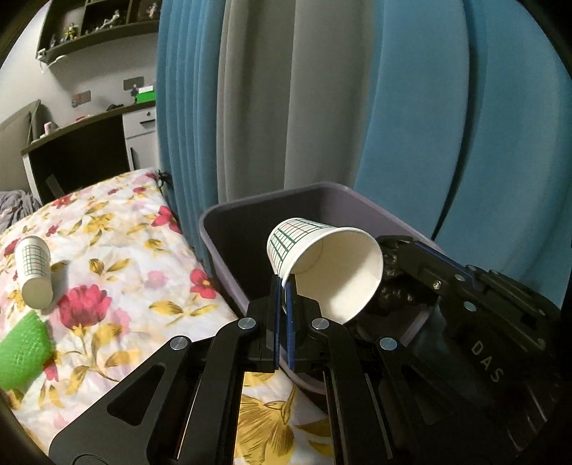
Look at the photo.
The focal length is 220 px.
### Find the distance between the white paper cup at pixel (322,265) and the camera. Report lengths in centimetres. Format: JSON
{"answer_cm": 16.7}

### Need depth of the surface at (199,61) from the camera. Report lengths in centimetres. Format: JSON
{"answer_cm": 33.7}

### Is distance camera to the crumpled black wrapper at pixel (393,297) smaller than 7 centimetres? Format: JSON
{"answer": false}

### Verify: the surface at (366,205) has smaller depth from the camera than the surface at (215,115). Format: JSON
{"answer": true}

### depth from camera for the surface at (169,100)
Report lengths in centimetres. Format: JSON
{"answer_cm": 69.7}

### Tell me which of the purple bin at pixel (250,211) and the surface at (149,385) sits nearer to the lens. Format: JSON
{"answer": "surface at (149,385)"}

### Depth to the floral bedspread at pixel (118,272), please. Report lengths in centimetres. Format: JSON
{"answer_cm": 19.5}

